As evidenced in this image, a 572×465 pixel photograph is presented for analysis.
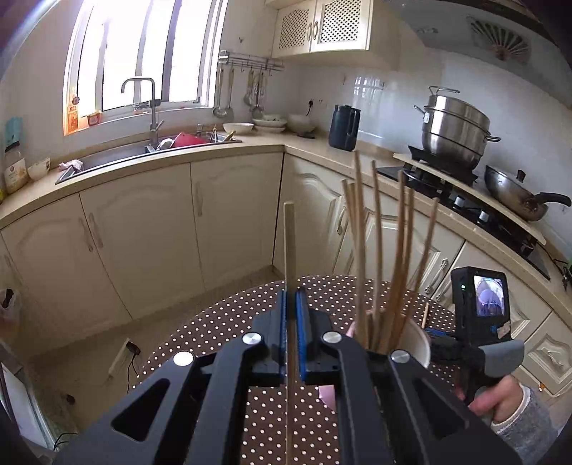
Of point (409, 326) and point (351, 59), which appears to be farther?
point (351, 59)

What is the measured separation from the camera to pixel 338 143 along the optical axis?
1008 mm

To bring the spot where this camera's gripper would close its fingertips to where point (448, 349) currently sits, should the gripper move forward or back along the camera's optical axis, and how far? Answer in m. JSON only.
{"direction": "forward", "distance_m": 0.028}

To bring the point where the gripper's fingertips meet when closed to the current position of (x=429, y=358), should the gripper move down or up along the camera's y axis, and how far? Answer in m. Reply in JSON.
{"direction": "down", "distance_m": 0.069}

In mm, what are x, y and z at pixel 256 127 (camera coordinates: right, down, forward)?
(-202, -710, 1261)

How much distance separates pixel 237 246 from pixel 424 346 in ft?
3.238

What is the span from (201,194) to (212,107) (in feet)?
2.366

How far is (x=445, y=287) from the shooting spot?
54.0 cm

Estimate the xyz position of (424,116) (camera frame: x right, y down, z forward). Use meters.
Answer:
(0.527, -0.472, 0.631)

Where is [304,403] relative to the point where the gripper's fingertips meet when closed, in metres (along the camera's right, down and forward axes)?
(0.019, 0.151, 0.067)

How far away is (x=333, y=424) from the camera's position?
0.175 m

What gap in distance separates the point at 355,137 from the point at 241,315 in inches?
40.31

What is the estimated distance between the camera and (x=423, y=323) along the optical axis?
0.301 meters

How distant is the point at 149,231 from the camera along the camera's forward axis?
71.6 centimetres

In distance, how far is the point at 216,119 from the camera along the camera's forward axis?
3.831 ft

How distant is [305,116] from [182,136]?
0.873 meters

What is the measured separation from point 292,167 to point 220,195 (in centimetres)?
34.1

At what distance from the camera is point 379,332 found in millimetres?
179

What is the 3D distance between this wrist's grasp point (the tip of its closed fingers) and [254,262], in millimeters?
1099

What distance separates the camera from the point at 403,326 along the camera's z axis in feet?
0.586

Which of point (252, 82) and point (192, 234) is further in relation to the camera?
point (252, 82)

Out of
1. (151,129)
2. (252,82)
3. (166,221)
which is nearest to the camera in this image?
(166,221)

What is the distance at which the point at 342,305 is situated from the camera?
332 mm

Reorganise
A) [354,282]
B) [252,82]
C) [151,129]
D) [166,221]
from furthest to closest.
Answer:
1. [252,82]
2. [151,129]
3. [166,221]
4. [354,282]

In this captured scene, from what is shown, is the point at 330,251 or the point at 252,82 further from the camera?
the point at 252,82

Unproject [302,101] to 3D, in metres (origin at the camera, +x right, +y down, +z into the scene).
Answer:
(0.110, -1.056, 1.450)

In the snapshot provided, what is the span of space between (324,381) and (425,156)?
2.665 ft
